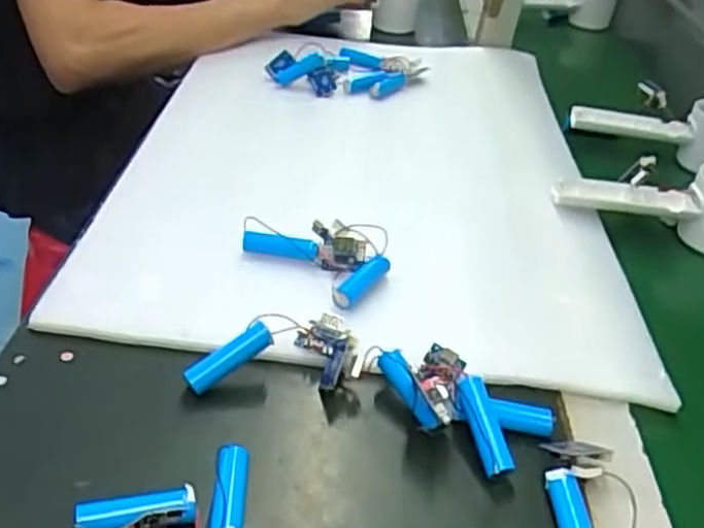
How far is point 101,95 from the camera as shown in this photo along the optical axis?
2.990 feet

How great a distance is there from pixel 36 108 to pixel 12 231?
0.891 metres

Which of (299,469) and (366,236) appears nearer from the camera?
(299,469)

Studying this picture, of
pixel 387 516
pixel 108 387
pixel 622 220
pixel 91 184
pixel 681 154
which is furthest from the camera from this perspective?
pixel 91 184

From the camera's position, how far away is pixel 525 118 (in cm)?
77.2

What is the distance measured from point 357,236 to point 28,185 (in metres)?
0.728

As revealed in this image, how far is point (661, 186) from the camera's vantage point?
0.614 meters

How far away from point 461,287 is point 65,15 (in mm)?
485

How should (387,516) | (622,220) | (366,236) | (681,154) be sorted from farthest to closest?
(681,154), (622,220), (366,236), (387,516)

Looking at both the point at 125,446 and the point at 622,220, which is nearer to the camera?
the point at 125,446

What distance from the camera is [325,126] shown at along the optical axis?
0.745 m

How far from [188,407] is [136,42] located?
469mm

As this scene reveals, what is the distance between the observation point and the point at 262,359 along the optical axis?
428mm

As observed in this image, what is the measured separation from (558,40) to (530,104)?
401 millimetres

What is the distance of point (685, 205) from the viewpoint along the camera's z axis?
601 mm

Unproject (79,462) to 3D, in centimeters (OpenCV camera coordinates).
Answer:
(-13.0, 9.5, 36.3)

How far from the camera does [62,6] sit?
27.82 inches

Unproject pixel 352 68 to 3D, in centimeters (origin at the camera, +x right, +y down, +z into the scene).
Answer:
(0.0, -20.3, 80.0)

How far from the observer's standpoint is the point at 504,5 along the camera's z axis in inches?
34.87

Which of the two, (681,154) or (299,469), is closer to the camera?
(299,469)

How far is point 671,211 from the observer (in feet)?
1.969

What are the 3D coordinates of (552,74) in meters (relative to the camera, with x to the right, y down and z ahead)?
(0.303, -0.285, 1.174)

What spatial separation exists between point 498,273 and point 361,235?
383 millimetres
